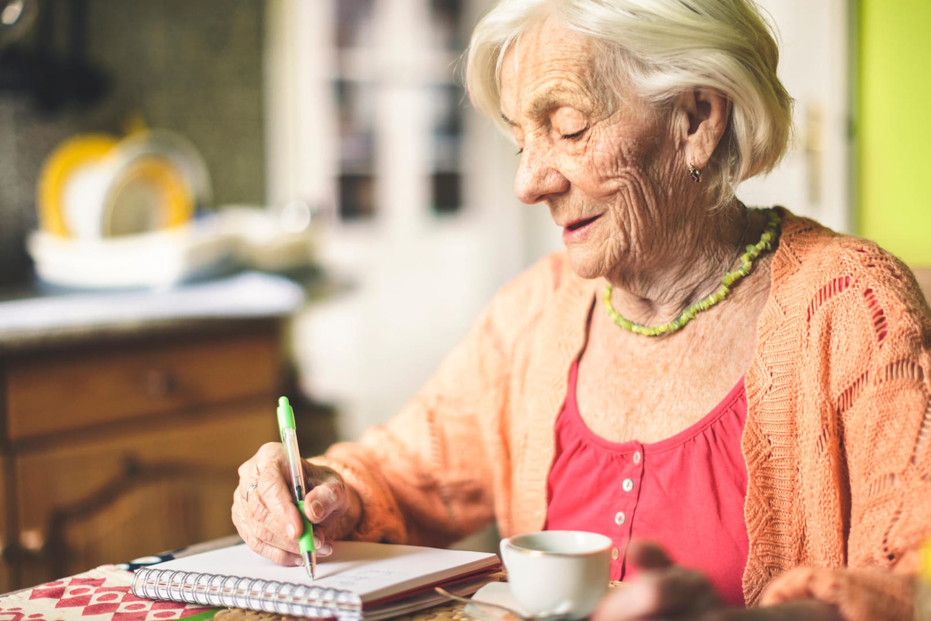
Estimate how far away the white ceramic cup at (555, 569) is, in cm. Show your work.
Opposite edges: (501, 559), (610, 559)
Real span ≈ 8.7 cm
Span in pixels = 610 - 501 = 109 px
Focal length ≈ 900 px
Depth = focal length · real span / span in pixels = 900 · 8.7 / 109 = 71.8 cm
